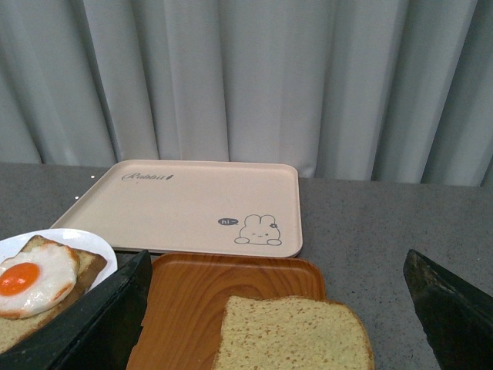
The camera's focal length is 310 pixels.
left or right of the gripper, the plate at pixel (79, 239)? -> Left
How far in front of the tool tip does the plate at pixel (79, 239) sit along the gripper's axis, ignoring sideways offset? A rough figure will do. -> 25 cm
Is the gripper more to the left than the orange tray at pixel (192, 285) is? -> No
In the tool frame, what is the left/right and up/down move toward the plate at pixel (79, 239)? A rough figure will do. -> 23 cm to the left, then 20 cm down
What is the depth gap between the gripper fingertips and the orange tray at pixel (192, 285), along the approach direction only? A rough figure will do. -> 19 cm
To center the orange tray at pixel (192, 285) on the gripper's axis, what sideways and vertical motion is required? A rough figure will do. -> 8 cm to the left, then 23 cm down
